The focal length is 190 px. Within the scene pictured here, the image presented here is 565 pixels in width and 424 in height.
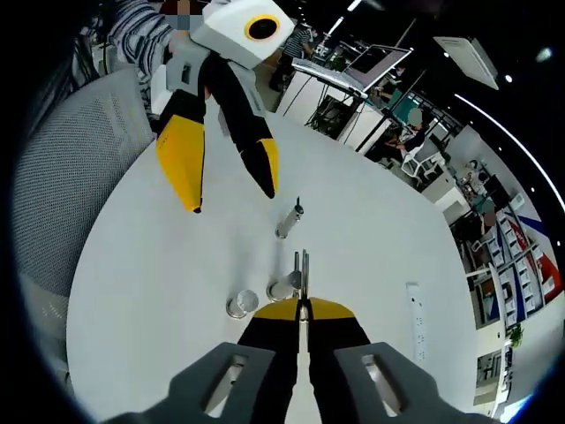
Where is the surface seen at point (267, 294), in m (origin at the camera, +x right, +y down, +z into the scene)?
(-0.033, 0.095, 0.212)

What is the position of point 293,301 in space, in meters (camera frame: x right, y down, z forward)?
(0.000, 0.052, 0.105)

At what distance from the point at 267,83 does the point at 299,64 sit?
11.115ft

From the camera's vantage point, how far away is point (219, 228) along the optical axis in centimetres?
23.3

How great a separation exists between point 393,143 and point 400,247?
6.931 ft

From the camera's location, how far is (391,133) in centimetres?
201.4

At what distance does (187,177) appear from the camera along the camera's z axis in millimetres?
74

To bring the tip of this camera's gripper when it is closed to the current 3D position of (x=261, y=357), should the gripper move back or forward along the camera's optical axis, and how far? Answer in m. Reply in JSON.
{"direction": "back", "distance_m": 0.076}

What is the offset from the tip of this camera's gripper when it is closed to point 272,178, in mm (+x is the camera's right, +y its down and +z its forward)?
(-21, -90, 12)

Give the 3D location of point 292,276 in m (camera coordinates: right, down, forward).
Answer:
(-0.002, 0.057, 0.170)

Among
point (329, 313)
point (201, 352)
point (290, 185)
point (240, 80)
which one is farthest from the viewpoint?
point (290, 185)

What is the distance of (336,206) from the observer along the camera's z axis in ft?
1.206

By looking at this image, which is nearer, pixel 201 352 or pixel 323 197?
pixel 201 352

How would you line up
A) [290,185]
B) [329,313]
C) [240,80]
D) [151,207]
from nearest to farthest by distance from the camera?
[329,313]
[240,80]
[151,207]
[290,185]

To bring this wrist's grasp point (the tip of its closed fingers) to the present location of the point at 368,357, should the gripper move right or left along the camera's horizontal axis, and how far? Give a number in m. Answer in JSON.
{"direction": "right", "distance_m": 0.022}

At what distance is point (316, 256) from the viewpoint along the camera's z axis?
0.277 meters

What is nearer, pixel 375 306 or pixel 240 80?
pixel 240 80

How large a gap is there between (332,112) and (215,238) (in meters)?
2.621

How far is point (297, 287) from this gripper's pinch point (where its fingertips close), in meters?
0.041

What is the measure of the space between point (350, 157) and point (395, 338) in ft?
1.618

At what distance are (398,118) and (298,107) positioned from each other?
105.6 centimetres

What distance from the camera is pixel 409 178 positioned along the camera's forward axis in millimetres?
3020

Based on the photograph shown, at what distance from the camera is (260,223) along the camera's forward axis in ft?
0.873

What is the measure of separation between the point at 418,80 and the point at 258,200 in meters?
1.898

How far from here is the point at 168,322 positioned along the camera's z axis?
0.459ft

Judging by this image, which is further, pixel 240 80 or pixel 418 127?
pixel 418 127

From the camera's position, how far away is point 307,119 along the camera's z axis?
1.888m
